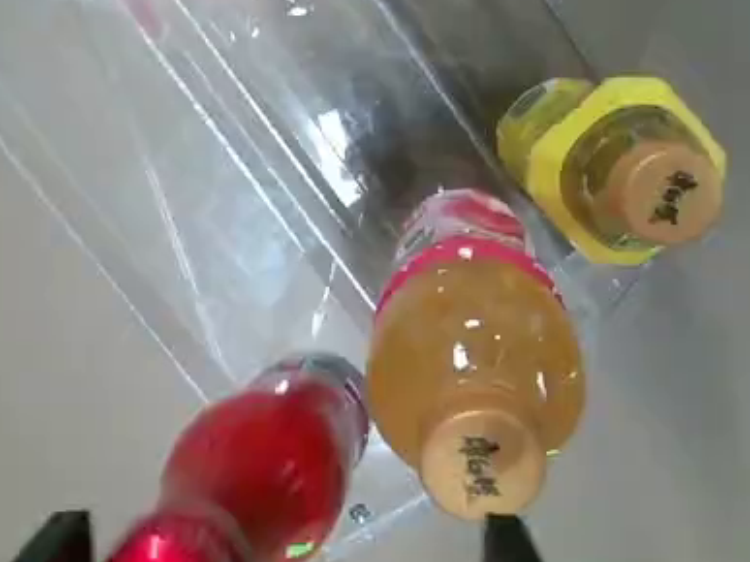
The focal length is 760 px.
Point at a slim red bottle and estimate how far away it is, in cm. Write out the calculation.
Pixel: (258, 468)
Opposite edges: (166, 471), (311, 556)
Size in the image = √((311 − 166)² + (556 − 471)²) = 168 px
Physical size ≈ 3.9 cm
Depth = focal length × physical size ÷ size in the image = 760 × 3.9 ÷ 168 = 17.6 cm
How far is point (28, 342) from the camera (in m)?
0.518
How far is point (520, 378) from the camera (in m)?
0.195
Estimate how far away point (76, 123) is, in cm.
46.8
